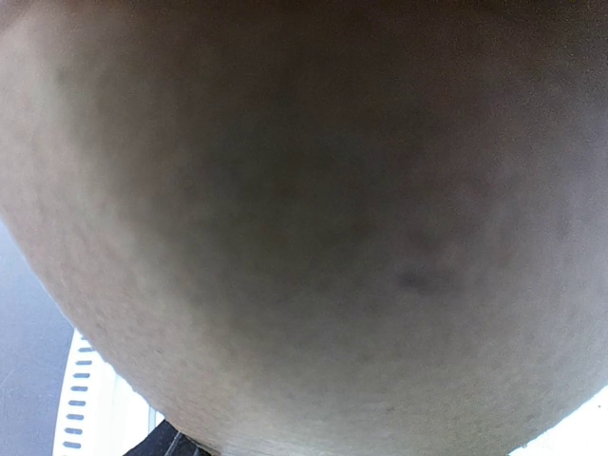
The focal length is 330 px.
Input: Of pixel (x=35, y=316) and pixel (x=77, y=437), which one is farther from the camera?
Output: pixel (x=35, y=316)
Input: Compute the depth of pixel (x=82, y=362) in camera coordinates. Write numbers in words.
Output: nineteen centimetres
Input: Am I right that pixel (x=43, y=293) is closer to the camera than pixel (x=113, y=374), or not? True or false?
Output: false
